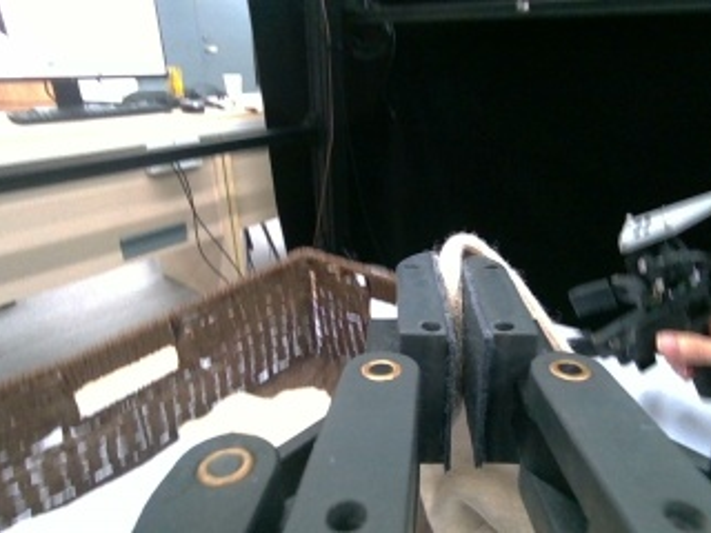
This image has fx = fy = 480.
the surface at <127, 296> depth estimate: 203.4 cm
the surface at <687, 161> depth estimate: 102.3 cm
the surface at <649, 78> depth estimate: 102.9 cm
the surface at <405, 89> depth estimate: 153.2 cm
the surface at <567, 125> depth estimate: 119.7 cm
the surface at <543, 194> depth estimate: 130.3 cm
